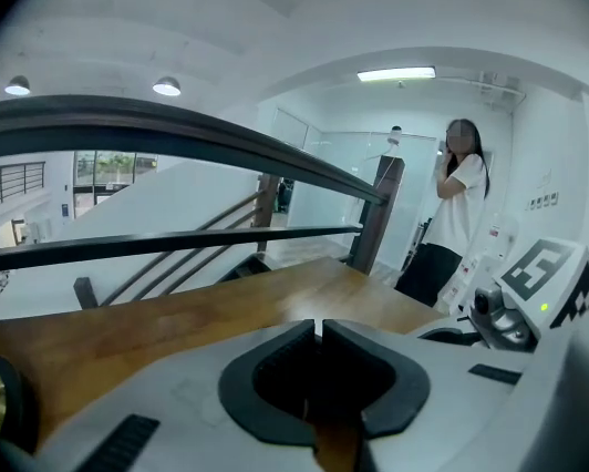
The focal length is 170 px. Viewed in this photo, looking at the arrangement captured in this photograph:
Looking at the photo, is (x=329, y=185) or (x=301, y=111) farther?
(x=301, y=111)

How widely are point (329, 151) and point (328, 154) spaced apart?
0.257 feet

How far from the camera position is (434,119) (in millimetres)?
1860

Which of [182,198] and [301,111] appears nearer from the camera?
[182,198]

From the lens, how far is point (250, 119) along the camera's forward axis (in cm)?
254.7

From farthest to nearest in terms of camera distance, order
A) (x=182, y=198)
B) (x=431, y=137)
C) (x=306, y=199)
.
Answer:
1. (x=306, y=199)
2. (x=431, y=137)
3. (x=182, y=198)

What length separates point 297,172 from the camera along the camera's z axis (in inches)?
16.98

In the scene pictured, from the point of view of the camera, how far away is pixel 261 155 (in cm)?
34.4

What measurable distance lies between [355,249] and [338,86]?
3.95 metres

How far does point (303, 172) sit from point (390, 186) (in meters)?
0.80

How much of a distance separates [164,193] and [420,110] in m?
3.79

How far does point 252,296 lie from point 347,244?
330.2 cm

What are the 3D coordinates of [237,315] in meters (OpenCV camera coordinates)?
(-0.086, 0.116, 0.230)

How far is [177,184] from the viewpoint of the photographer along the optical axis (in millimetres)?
1392

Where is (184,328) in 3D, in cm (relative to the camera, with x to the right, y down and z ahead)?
(-14.6, 11.9, 18.5)

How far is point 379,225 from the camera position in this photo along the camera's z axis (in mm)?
1051

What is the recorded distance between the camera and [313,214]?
3817 mm

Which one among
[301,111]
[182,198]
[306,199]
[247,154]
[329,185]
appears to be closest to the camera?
[247,154]

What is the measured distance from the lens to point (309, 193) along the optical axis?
383.4 centimetres

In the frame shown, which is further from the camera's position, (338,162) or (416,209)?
(338,162)

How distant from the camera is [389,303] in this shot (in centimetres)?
32.7

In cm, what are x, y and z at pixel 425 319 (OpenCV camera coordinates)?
(28.1, 18.5, 27.5)

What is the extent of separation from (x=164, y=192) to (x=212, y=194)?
0.46 metres
